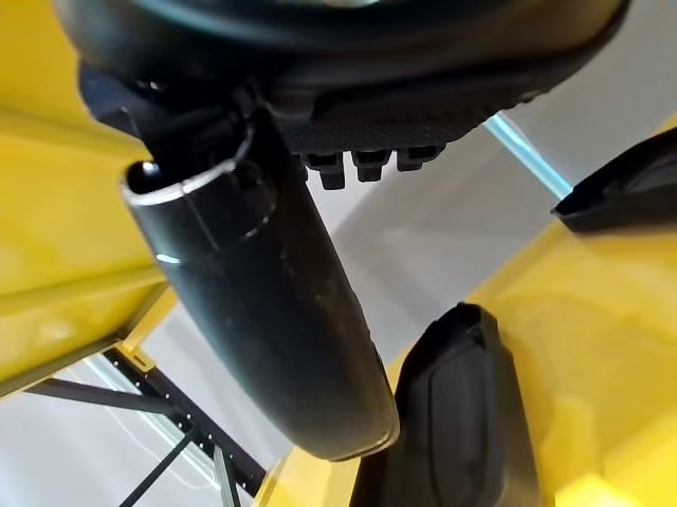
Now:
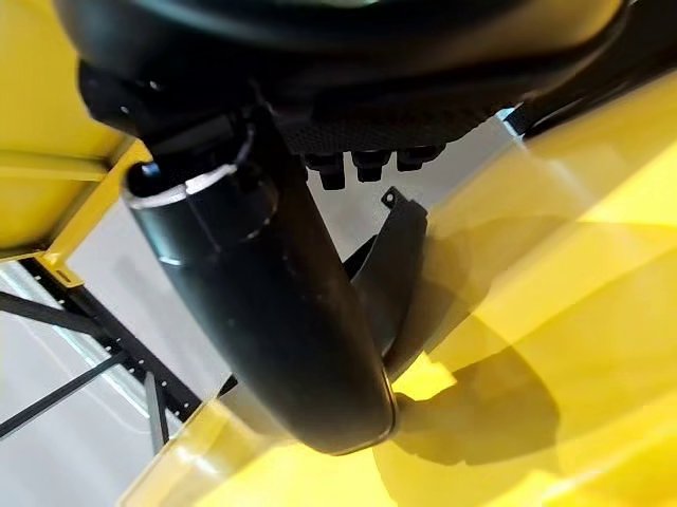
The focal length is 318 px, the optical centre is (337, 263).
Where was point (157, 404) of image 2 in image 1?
[227, 477]
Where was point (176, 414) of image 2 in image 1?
[243, 486]
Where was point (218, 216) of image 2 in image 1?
on the gripper
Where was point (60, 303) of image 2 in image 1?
[137, 387]
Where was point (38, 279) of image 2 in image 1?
[116, 365]
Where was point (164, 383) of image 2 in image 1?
[231, 456]
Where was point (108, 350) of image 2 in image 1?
[180, 427]
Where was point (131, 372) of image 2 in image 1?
[201, 447]
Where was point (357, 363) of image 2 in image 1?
on the gripper
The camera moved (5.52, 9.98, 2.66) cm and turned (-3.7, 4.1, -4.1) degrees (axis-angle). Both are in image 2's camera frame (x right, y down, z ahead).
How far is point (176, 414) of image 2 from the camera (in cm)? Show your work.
Match in image 1: (243, 486)
Lens distortion: small
With the camera's turn undone = (243, 486) rotated by (3.7, -4.1, 4.1) degrees = (207, 454)
Shift in y = 454 − 414 = 40 px
Pixels from centre = 454 − 263 = 191 px
Depth = (focal length × move down − pixels from centre × move ahead) ÷ shift = (318 × 9.98 − 191 × 2.66) ÷ 40 = (3173.64 − 508.06) ÷ 40 = 2665.58 ÷ 40 = 66.6 cm
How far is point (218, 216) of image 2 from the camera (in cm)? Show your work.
Match in image 1: it moves with the camera, so can't triangulate
Depth ≈ 5.8 cm
